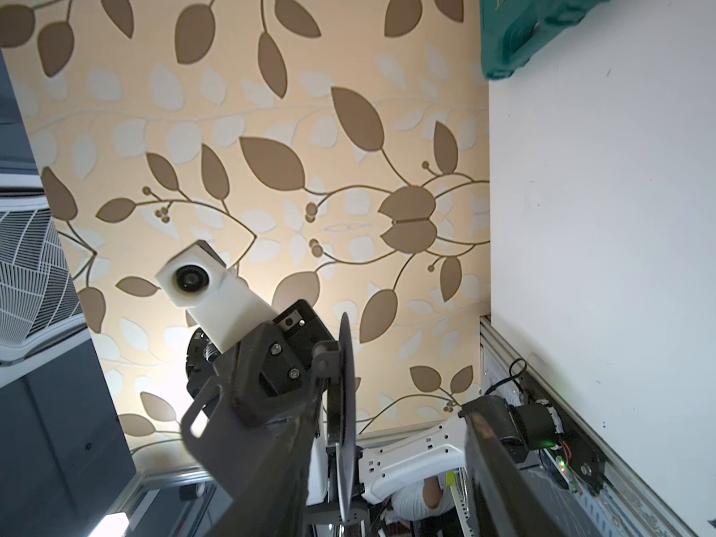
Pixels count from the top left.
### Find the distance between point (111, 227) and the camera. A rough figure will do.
29 inches

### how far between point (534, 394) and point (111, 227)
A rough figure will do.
37 inches

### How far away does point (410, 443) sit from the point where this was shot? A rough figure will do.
20 inches

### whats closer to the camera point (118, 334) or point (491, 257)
Point (491, 257)

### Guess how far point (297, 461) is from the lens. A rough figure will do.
3 inches

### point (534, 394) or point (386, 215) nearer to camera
Point (534, 394)

